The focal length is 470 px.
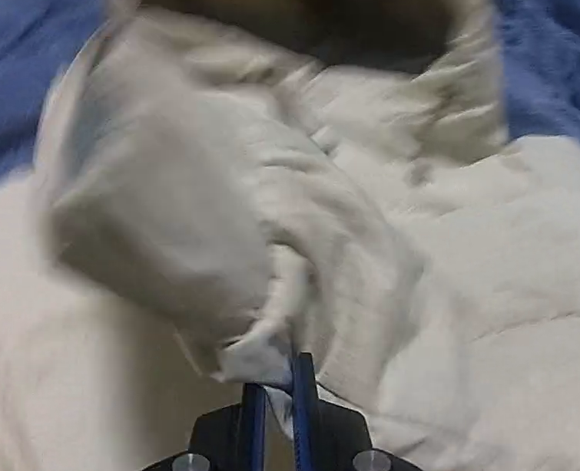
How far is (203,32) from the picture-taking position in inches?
12.26

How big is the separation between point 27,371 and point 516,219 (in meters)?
0.311

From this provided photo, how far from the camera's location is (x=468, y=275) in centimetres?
26.6

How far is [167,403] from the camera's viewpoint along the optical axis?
0.651ft

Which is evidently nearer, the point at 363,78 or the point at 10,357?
the point at 10,357

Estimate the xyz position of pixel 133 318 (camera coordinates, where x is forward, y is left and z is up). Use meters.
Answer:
(0.225, 0.078, -0.041)

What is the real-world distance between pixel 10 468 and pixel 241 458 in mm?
147

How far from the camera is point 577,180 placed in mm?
334

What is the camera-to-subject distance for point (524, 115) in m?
0.401

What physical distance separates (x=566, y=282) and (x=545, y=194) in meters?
0.077

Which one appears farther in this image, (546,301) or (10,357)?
(546,301)

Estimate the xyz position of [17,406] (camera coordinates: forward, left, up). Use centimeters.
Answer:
(18.0, 12.5, -7.7)

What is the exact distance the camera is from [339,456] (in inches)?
3.23

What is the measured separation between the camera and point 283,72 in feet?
1.049

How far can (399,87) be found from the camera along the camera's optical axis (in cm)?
32.4

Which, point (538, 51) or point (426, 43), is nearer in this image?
point (426, 43)

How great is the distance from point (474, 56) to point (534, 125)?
16.4 centimetres
